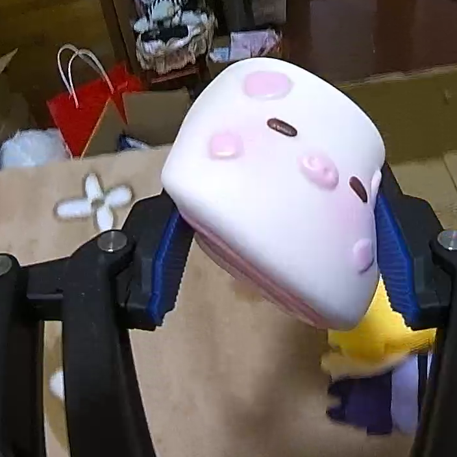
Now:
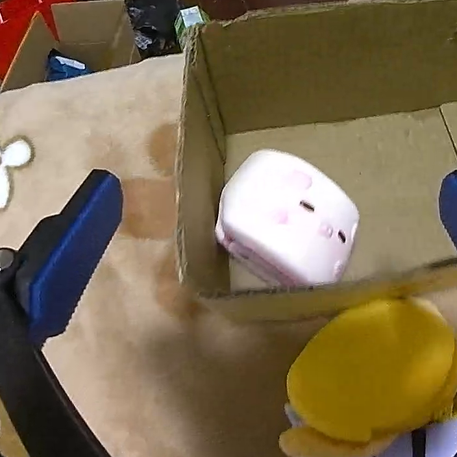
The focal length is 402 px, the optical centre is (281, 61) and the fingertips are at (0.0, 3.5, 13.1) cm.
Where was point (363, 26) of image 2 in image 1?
[374, 98]
